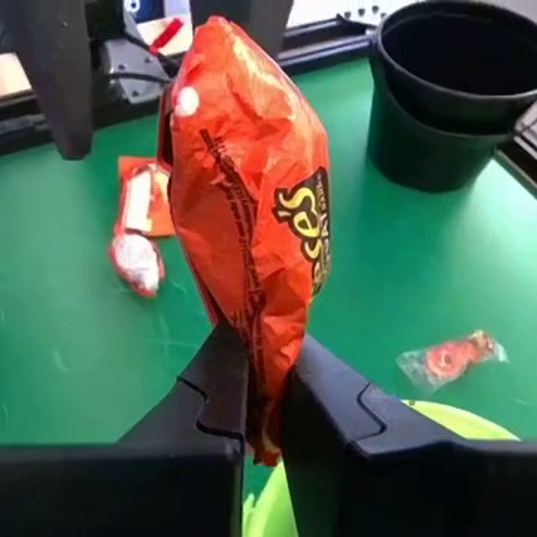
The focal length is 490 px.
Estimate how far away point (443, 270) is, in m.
0.400
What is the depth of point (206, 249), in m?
0.088
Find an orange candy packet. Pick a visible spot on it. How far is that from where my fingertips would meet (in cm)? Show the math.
Where the fingertips would meet: at (271, 348), depth ≈ 10.9 cm
Orange candy packet: at (243, 136), depth ≈ 8.0 cm
Ahead = object depth - fingertip depth = 8.0 - 10.9 = -2.9 cm
Right of the fingertips ≈ -0.7 cm
Down from the fingertips ≈ -4.0 cm
Distance = √(ahead² + right² + down²) = √((-2.9)² + (-0.7)² + (-4.0)²) = 5.0 cm
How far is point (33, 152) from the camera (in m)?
0.487
